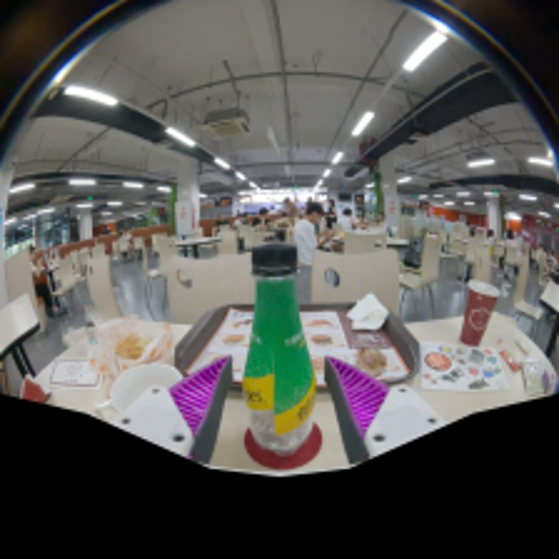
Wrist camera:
The table near (250, 460) — depth? Answer in a sentence. Answer: The distance from the camera to the table near (250, 460) comes out to 0.6 feet.
how far away is the surface at (355, 250) from the camera in this shot
Answer in a sentence. Answer: The surface at (355, 250) is at a depth of 5.3 feet.
What's the camera's distance to the surface at (442, 195)? Answer in a sentence. Answer: Looking through the camera, the surface at (442, 195) is about 20.0 feet away.
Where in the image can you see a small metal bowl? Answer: I can't answer that: there isn't a small metal bowl in the photo.
